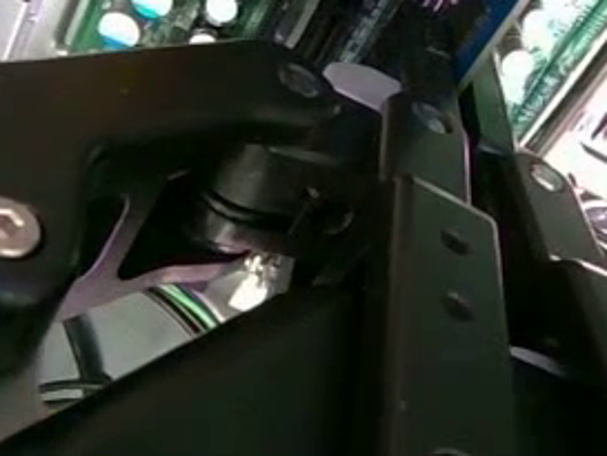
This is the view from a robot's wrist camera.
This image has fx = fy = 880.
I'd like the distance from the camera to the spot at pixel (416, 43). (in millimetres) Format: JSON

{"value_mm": 149}

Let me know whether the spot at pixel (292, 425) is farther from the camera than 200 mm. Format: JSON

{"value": false}

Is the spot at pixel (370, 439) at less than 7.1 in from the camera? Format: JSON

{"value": true}

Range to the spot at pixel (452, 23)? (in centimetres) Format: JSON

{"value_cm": 15.7}

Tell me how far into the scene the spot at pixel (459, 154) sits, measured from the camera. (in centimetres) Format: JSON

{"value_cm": 12.2}

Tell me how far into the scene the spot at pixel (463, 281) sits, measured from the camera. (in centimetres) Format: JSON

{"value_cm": 9.2}

